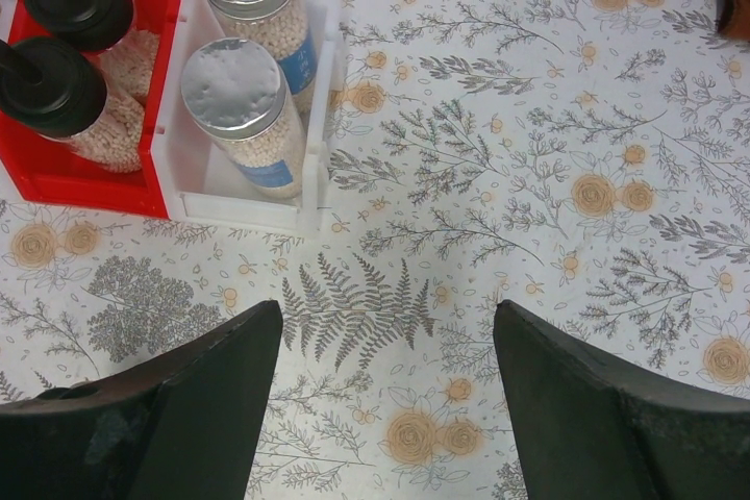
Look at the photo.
Q: Sideways adjustment for the red tray at (56, 177) in centimetres?
A: left 26.2 centimeters
Q: Relative to the hand, does the white tray at (194, 200) fall on the left or right?
A: left
Q: How much does the wrist need to advance for the fingertips to be even with the red tray at (56, 177) in centimetres?
A: 19.2 centimeters
Q: Tell me the along-axis distance from the gripper's tips to the white tray at (194, 200). Use centimetres.
A: 17.7 centimeters
